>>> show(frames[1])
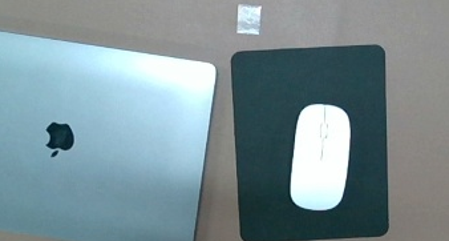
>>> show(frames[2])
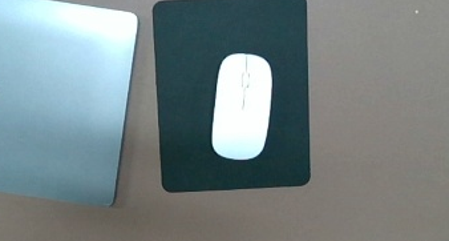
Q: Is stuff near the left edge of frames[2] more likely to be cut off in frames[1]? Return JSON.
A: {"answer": "no"}
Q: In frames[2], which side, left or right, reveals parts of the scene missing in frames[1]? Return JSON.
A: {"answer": "right"}
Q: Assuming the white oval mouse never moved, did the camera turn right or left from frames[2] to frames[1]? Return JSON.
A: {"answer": "left"}
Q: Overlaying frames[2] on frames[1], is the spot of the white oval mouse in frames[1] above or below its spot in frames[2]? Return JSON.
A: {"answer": "below"}
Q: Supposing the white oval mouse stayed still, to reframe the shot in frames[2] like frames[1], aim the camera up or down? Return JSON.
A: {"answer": "up"}
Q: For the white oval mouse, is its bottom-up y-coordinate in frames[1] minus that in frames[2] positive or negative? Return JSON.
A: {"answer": "negative"}
